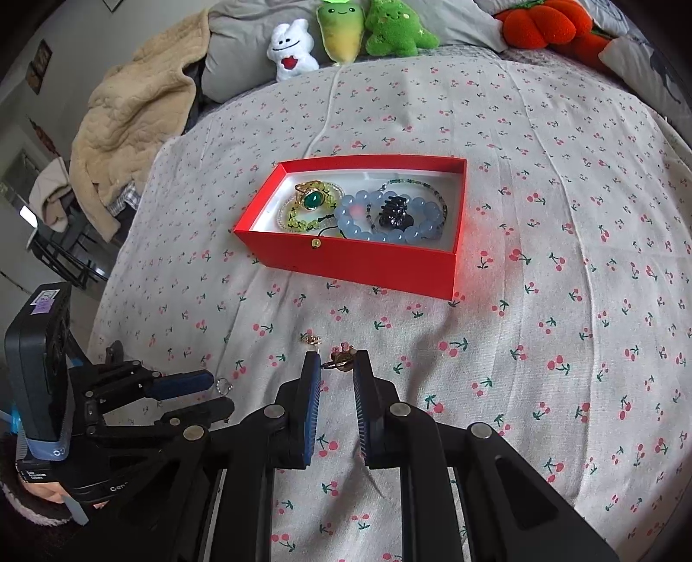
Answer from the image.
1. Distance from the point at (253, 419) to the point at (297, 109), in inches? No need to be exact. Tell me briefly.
The distance of the point at (297, 109) from the point at (253, 419) is about 18 in.
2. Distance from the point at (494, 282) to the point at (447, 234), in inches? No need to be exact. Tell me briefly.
The distance of the point at (447, 234) from the point at (494, 282) is about 2 in.
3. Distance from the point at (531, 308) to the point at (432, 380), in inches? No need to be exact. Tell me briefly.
The distance of the point at (432, 380) from the point at (531, 308) is about 3 in.
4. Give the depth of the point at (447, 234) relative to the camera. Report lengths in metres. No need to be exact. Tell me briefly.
The estimated depth of the point at (447, 234) from the camera is 0.16 m.
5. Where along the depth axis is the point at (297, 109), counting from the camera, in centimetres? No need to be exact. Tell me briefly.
The camera sees the point at (297, 109) at a depth of 37 cm.
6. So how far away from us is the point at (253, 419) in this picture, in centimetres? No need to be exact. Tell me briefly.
Looking through the camera, the point at (253, 419) is about 7 cm away.
